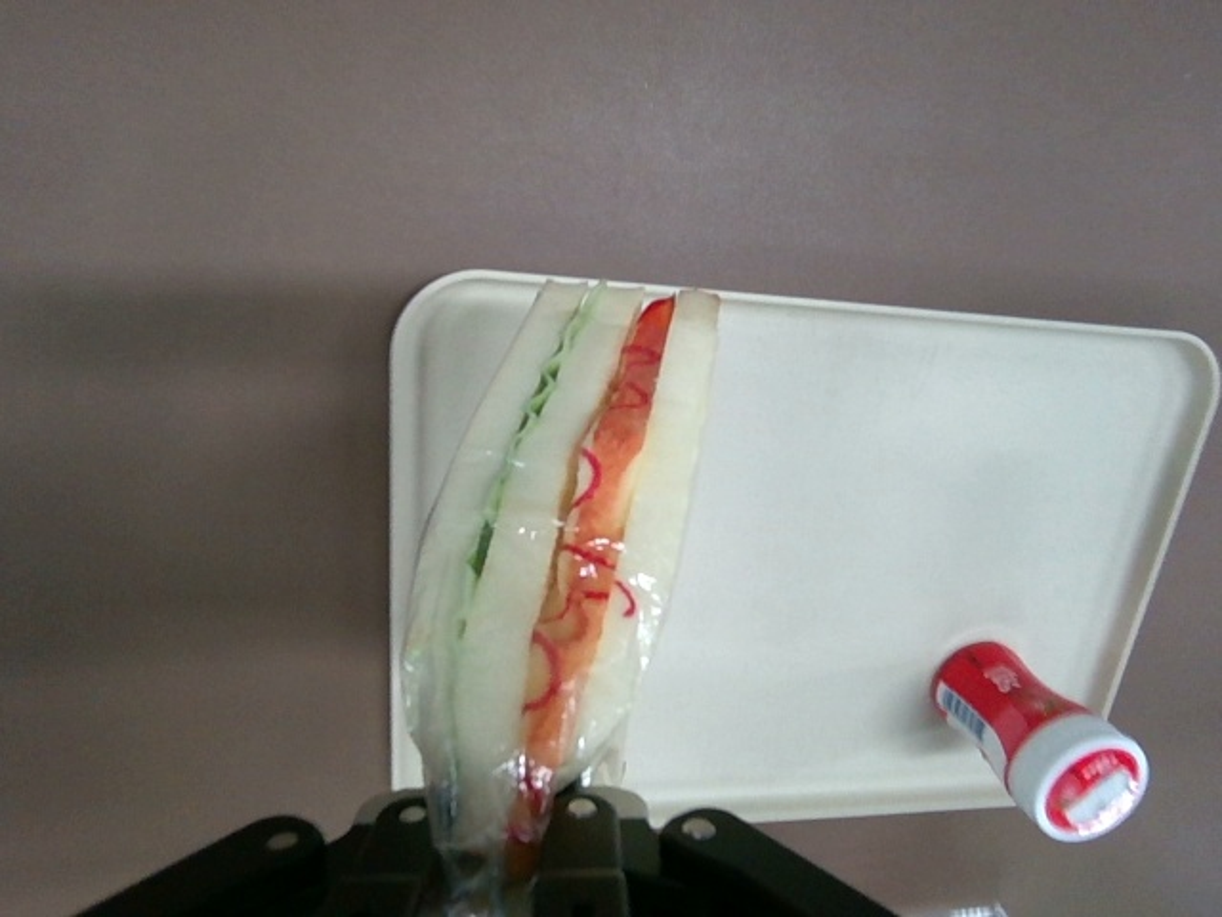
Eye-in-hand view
Prompt: If the gripper drifted off the bottle seen at <1037, 740> and ended up over the sandwich, which way did it drift, right or left?
Response: left

Prompt: After rotating the picture half a turn, is the sandwich on the right or left of the bottle seen at <1037, 740>?
Response: right

Prompt: Once the photo is flipped left to right, which side of the frame holds the tray seen at <877, 516>, right or left?
Response: left

Prompt: If a depth image from this camera shows near things brighter, would the sandwich appear darker than the bottle seen at <1037, 740>?
Response: no

Prompt: Under the rule 'ignore the bottle seen at <1037, 740> unless it is the nearer of it and the sandwich to the lens', is the bottle seen at <1037, 740> ignored?
Response: yes

Prompt: If only the left half of the picture were kept, would the part of the tray seen at <877, 516> be cropped out?
Response: yes

